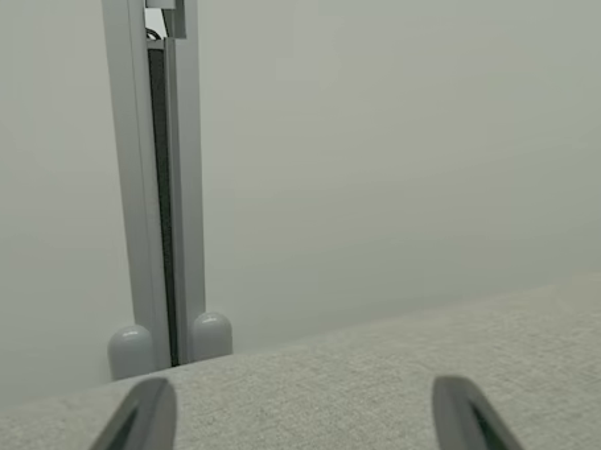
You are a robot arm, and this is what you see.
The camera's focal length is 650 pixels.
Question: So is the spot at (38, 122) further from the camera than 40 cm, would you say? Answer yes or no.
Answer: yes

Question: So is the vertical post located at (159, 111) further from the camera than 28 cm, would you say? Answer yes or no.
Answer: yes

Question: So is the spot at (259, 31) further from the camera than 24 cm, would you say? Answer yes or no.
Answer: yes

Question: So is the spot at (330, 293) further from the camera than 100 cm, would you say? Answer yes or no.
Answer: no

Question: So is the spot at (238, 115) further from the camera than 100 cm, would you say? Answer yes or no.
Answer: no

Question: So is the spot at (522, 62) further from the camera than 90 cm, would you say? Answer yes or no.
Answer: no

